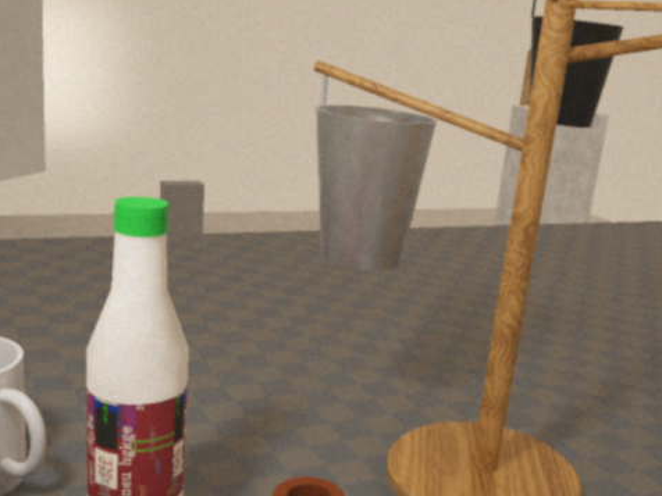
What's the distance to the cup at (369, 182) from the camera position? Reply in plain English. 591 millimetres, roughly.
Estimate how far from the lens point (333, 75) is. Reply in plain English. Approximately 624 millimetres.
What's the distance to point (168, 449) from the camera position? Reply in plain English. 511 millimetres, roughly.
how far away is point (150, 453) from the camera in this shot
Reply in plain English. 503 millimetres or so.
